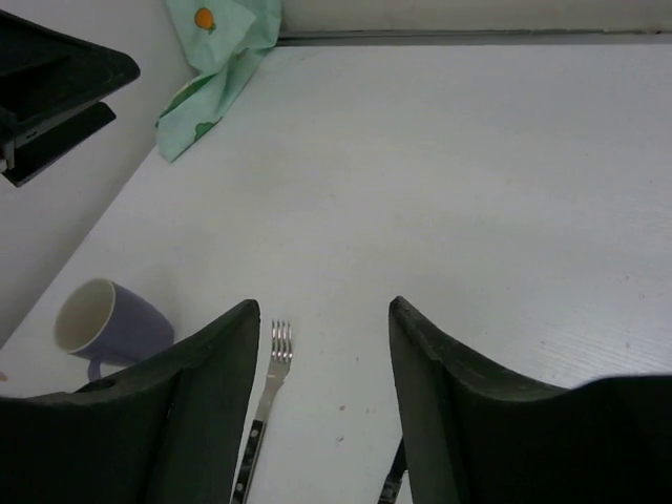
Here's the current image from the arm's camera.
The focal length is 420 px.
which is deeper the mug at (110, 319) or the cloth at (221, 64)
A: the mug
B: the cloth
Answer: B
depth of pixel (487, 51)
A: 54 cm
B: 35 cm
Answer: A
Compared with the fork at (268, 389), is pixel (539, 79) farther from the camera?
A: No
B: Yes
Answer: B
